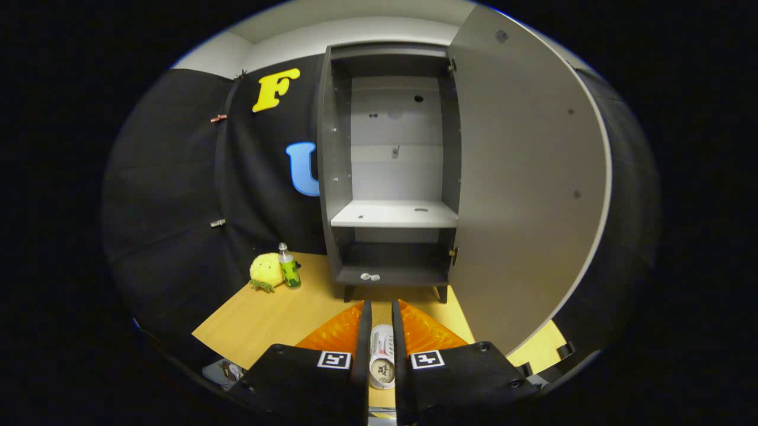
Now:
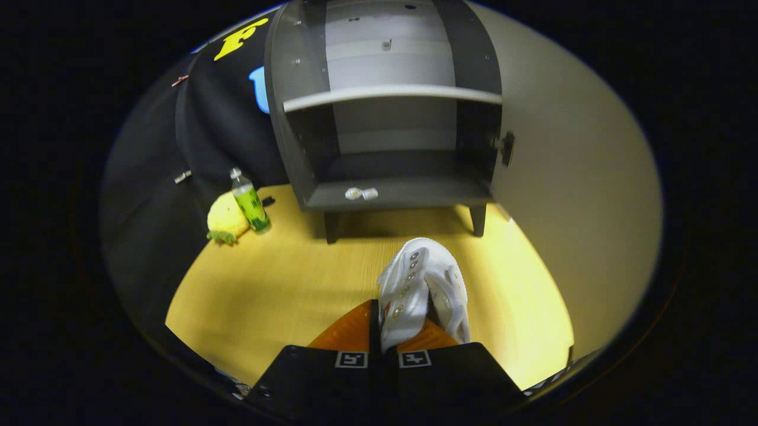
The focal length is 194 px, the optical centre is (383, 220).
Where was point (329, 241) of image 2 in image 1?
[345, 301]
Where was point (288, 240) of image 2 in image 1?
[314, 296]
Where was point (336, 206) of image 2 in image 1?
[354, 283]
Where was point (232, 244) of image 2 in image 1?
[269, 292]
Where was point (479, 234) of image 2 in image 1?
[444, 302]
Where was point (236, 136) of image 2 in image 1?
[273, 206]
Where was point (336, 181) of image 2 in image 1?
[353, 266]
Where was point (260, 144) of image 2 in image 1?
[292, 218]
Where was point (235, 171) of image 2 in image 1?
[283, 246]
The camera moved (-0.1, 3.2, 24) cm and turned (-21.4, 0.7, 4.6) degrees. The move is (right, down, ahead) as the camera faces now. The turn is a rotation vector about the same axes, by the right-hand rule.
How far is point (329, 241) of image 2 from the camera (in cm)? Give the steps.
Same point in image 1: (345, 301)
Lens distortion: too large to triangulate
Estimated depth ≈ 40.8 cm
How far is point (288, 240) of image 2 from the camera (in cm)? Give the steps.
Same point in image 1: (314, 296)
Lens distortion: too large to triangulate
Estimated depth ≈ 43.0 cm
